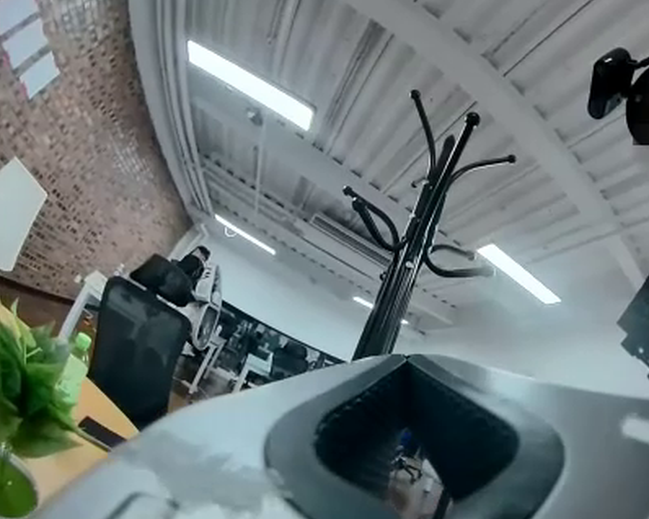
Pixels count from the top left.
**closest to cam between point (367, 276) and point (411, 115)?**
Looks like point (411, 115).

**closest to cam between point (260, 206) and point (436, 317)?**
Looks like point (260, 206).

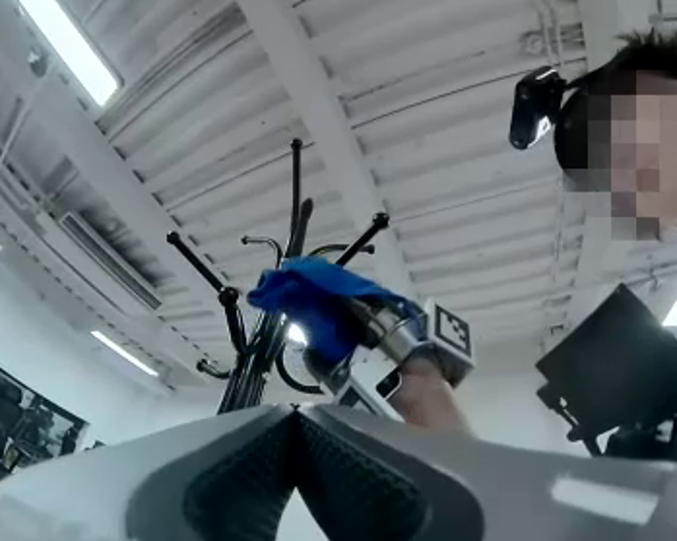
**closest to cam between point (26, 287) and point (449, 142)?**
Looks like point (449, 142).

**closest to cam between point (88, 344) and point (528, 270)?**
Looks like point (528, 270).

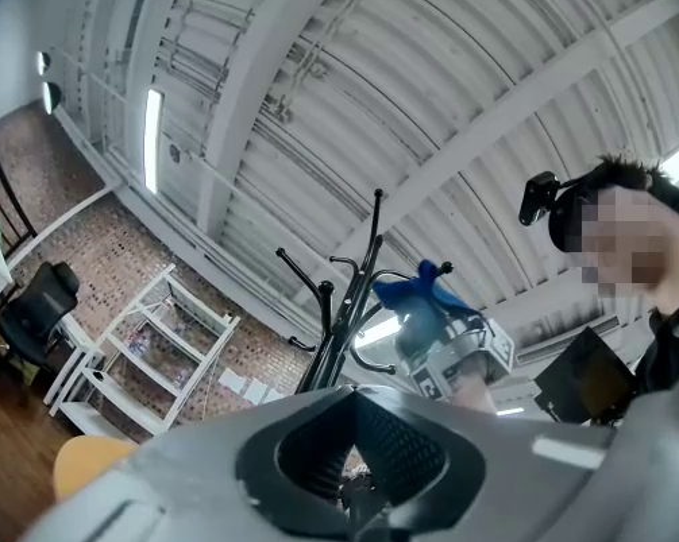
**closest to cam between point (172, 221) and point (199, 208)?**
Looks like point (199, 208).

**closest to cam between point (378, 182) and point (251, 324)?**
Looks like point (378, 182).

